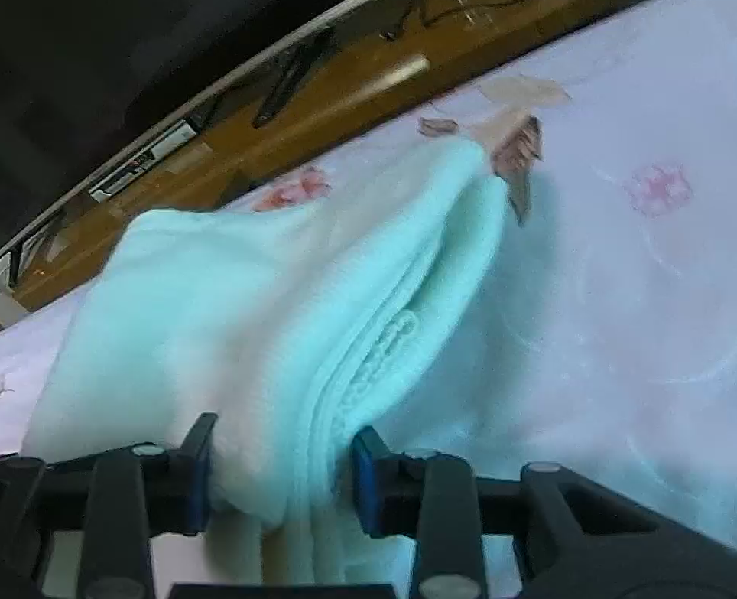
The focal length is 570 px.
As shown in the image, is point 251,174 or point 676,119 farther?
point 251,174

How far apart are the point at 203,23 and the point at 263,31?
90 millimetres

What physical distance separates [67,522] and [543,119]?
0.260 meters

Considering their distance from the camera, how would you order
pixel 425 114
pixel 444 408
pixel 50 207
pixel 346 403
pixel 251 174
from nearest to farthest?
pixel 346 403
pixel 444 408
pixel 425 114
pixel 251 174
pixel 50 207

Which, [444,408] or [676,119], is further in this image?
[676,119]

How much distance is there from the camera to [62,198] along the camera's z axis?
40.30 inches

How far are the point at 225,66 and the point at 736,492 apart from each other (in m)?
0.843

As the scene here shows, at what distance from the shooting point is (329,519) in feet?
0.409

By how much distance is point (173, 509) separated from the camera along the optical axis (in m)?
0.095

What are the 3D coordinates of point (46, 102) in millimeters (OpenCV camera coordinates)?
(-559, -353, 851)

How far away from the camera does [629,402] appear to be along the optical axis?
0.502 ft

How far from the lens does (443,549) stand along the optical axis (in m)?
0.069

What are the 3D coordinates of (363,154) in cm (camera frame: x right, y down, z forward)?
(-0.2, -8.8, 34.0)

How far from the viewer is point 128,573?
5.8 centimetres

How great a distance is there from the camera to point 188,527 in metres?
0.098

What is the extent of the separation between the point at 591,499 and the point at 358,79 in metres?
0.664

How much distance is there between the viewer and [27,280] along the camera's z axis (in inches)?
42.48

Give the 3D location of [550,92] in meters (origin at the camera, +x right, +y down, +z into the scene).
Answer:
(0.097, -0.106, 0.274)

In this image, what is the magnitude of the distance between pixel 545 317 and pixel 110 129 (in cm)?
91.5

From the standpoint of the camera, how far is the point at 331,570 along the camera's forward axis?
12.4 centimetres

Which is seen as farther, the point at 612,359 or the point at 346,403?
the point at 612,359

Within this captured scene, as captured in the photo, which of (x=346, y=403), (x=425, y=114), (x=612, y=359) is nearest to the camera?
(x=346, y=403)

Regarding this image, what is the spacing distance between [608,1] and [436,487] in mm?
604
